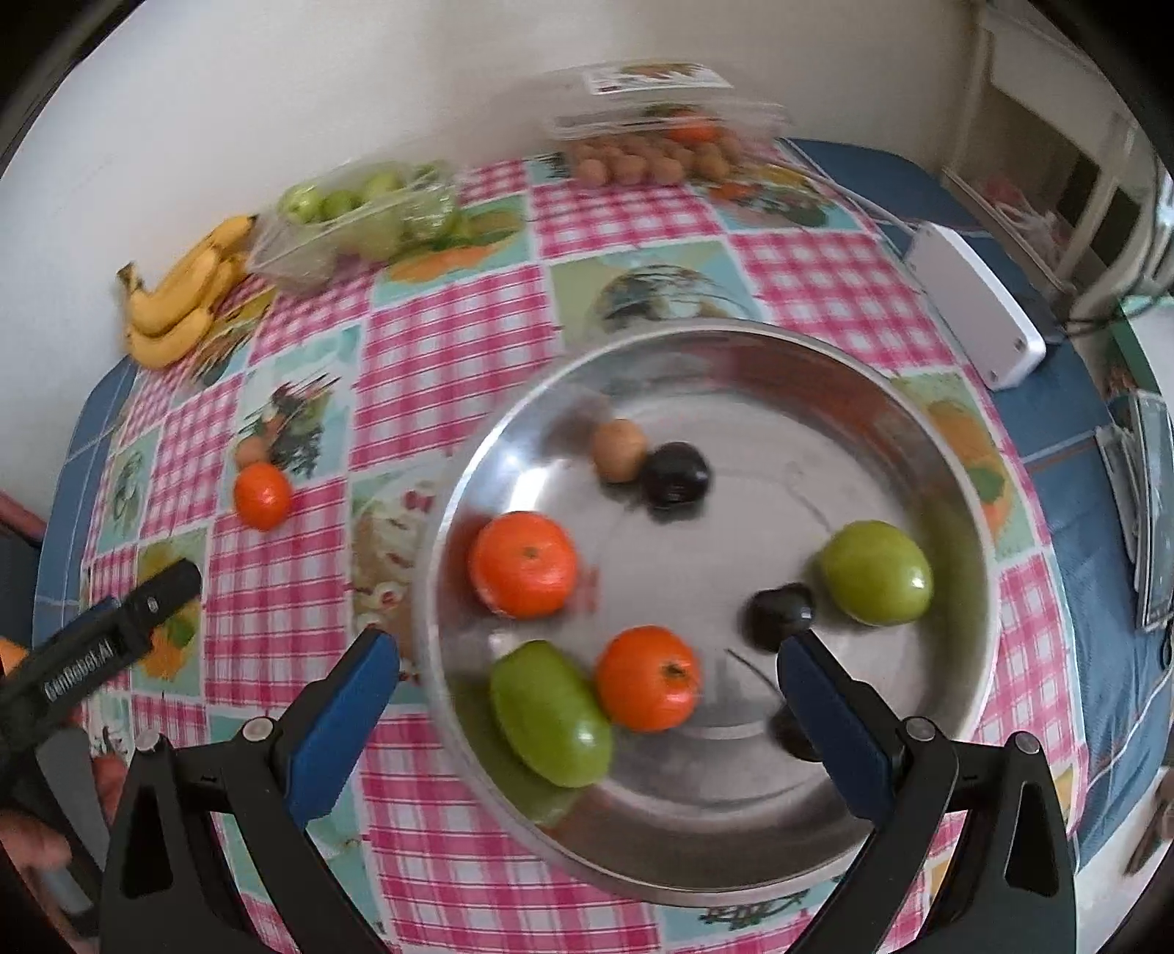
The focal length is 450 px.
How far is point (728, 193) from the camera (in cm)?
27.2
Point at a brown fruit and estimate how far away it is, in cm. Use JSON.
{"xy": [617, 442], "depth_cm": 18.1}
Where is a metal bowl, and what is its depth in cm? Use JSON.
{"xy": [706, 813], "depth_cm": 14.0}
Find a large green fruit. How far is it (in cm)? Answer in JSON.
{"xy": [552, 720], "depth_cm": 13.6}
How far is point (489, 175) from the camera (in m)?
0.33
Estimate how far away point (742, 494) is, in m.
0.19
